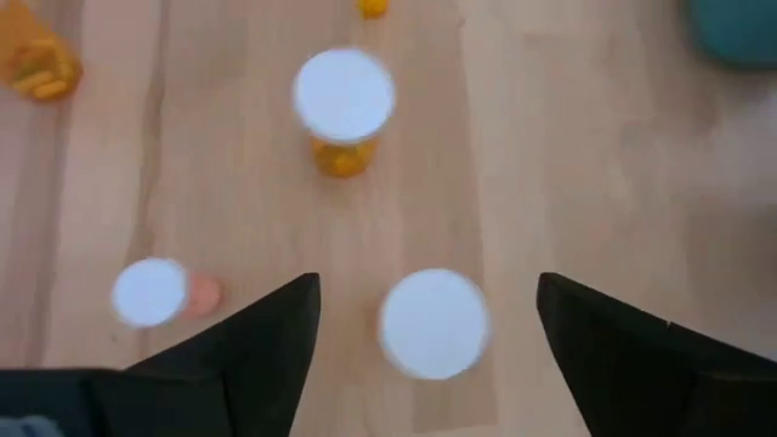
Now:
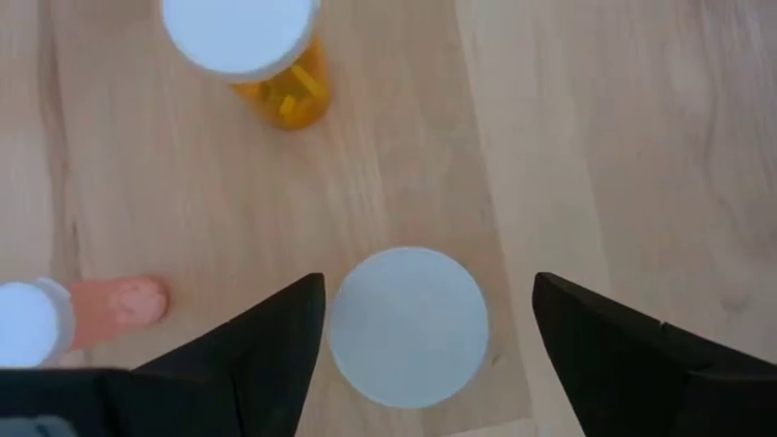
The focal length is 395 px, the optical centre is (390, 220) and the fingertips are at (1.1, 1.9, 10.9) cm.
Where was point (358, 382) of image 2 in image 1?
[406, 359]
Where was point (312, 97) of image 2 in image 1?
[357, 157]
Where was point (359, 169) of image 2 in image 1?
[387, 213]
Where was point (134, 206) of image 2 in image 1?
[206, 218]
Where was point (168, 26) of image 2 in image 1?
[297, 91]
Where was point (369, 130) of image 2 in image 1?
[396, 186]
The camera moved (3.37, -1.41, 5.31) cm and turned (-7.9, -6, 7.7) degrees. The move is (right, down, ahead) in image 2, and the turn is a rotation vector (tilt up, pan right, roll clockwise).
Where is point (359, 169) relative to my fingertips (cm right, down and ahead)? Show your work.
In image 1: (387, 213)
Lens distortion: small
Corrected for the turn = (387, 213) rotated by (7.9, 6, -7.7) degrees = (424, 156)
Shift in x = 424 - 359 = 65 px
Pixels from centre = 424 - 390 = 34 px
Depth = (focal length × move right - pixels from centre × move ahead) / shift = (395 × 3.37 - 34 × 5.31) / 65 = (1331.15 - 180.54) / 65 = 1150.61 / 65 = 17.7 cm
Right of the camera = (x - centre x) × depth / focal length = (359 - 390) × 17.7 / 395 = -1.4 cm
Down from the camera = (y - centre y) × depth / focal length = (169 - 220) × 17.7 / 395 = -2.3 cm
Offset = (right, down, depth) - fingertips = (-1.4, -2.3, 17.7) - (1.1, 1.9, 10.9) = (-2.5, -4.2, 6.8) cm
Between the fingers? no
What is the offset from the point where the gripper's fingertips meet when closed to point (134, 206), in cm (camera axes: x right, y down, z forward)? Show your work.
In image 1: (206, 218)
Lens distortion: small
Corrected for the turn = (206, 218) rotated by (7.9, 6, -7.7) degrees = (251, 186)
Shift in x = 251 - 134 = 117 px
Pixels from centre = 251 - 390 = -139 px
Depth = (focal length × move right - pixels from centre × move ahead) / shift = (395 × 3.37 - (-139) × 5.31) / 117 = (1331.15 - (-738.09)) / 117 = 2069.24 / 117 = 17.7 cm
Right of the camera = (x - centre x) × depth / focal length = (134 - 390) × 17.7 / 395 = -11.5 cm
Down from the camera = (y - centre y) × depth / focal length = (206 - 220) × 17.7 / 395 = -0.6 cm
Offset = (right, down, depth) - fingertips = (-11.5, -0.6, 17.7) - (1.1, 1.9, 10.9) = (-12.6, -2.5, 6.8) cm
Between the fingers? no
